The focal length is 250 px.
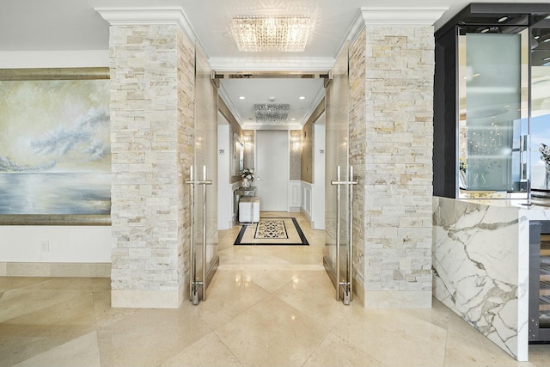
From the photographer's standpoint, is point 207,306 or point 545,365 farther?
point 207,306

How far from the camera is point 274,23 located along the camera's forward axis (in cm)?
222

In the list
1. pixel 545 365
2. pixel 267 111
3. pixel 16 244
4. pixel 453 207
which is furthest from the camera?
pixel 267 111

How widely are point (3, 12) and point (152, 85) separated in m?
1.46

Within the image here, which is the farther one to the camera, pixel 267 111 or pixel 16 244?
pixel 267 111

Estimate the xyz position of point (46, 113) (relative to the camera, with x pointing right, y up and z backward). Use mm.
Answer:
(-2691, 821, -2904)

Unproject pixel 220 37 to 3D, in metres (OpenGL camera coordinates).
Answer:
(-0.56, 1.49, -2.51)

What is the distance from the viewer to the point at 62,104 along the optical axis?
9.50 ft

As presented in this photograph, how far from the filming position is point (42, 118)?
291 centimetres

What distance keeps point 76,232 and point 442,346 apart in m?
3.74

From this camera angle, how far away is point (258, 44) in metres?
2.50

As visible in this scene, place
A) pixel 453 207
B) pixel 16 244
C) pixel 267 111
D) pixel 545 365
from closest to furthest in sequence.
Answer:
pixel 545 365 < pixel 453 207 < pixel 16 244 < pixel 267 111

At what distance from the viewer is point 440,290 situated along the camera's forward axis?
2.29 metres

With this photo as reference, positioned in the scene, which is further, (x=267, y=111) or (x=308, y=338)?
(x=267, y=111)

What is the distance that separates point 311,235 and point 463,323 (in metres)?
2.75

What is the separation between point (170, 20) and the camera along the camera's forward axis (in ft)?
7.02

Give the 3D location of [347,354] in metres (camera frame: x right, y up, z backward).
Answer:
(0.48, -1.13, -1.63)

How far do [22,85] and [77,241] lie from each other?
1955mm

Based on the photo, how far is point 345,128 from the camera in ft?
8.05

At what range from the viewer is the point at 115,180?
2.20 meters

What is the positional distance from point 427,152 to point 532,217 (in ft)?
2.70

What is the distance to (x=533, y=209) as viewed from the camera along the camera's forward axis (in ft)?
5.29

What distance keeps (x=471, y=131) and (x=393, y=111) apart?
2.46 ft
